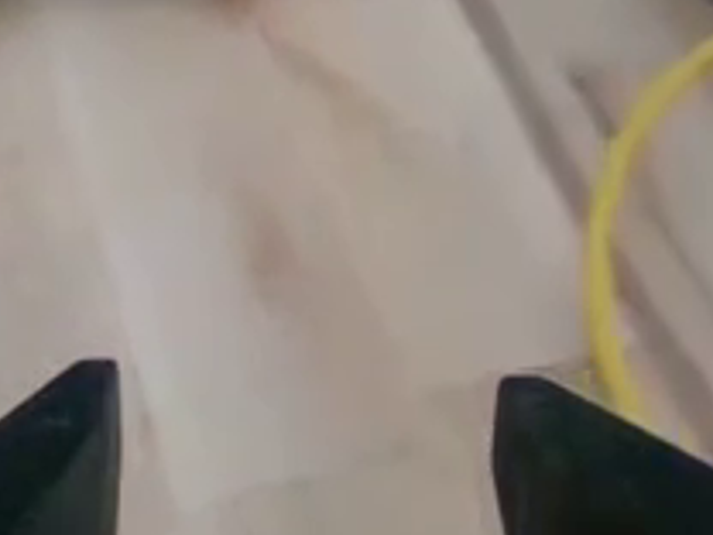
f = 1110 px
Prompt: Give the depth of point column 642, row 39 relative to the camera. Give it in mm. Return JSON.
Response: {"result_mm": 251}

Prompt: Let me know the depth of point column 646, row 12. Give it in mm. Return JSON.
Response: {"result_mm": 257}

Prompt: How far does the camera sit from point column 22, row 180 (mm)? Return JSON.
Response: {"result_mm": 197}

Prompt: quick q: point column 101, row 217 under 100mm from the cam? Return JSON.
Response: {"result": false}

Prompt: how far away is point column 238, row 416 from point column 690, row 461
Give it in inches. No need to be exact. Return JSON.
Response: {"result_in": 4}

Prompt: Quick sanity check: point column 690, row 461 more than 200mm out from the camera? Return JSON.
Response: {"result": false}

